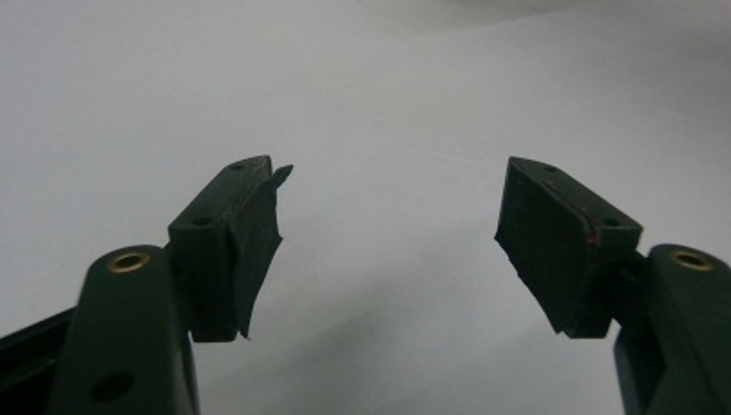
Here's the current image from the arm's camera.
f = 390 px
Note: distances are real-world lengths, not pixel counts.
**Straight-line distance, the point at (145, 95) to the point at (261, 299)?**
In the real scene, the point at (145, 95) and the point at (261, 299) are separated by 0.13 meters, point to point.

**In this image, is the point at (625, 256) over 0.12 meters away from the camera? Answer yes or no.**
no

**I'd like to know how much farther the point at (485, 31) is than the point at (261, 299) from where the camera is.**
Measured from the camera, the point at (485, 31) sits behind the point at (261, 299) by 0.13 meters.

